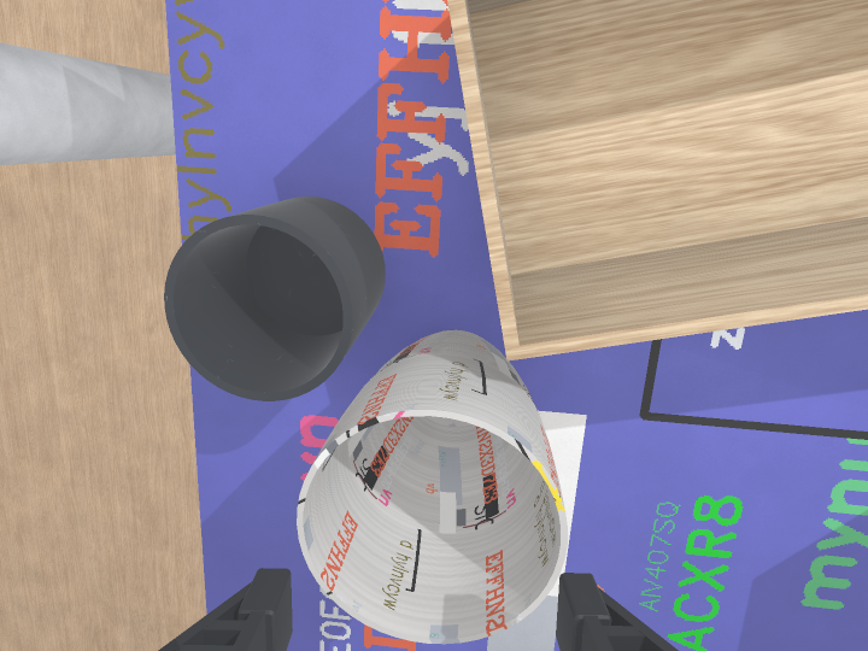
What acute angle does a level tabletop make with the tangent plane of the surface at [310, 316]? roughly 0°
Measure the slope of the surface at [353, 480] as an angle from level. roughly 86°
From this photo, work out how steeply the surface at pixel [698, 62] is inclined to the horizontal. roughly 0°
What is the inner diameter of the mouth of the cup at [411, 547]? roughly 6.4 centimetres
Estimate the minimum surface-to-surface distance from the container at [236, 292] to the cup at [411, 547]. roughly 1.0 centimetres
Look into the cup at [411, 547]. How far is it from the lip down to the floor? roughly 10.0 centimetres
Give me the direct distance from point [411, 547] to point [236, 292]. roughly 11.4 centimetres
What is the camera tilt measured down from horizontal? roughly 72°
